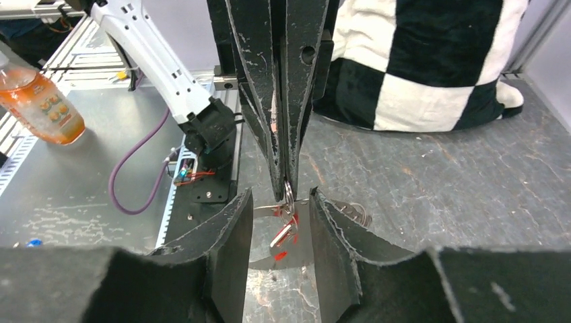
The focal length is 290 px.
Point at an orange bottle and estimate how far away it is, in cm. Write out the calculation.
Pixel: (40, 101)
Edge pixels: (20, 123), (55, 85)
Size in pixels = √((55 − 20)² + (123 − 85)²) = 52 px
Physical size ≈ 10.3 cm
Distance from the camera = focal length × physical size ÷ size in pixels = 290 × 10.3 ÷ 52 = 57.4 cm
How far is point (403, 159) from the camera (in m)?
0.589
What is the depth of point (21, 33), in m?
1.195
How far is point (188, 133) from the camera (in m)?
0.486
